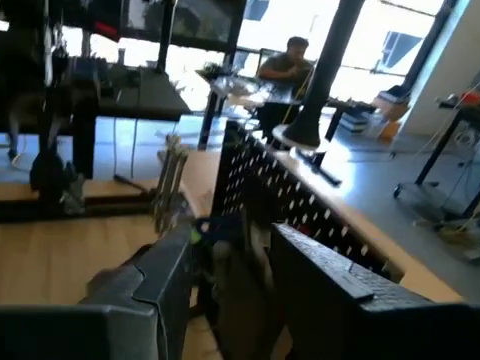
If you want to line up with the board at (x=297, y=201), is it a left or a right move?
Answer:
I'm going with right.
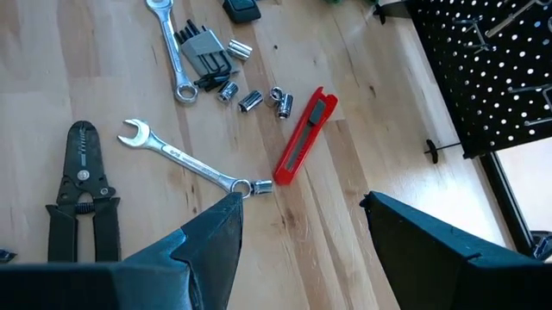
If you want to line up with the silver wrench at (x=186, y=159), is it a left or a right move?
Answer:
I'm going with left.
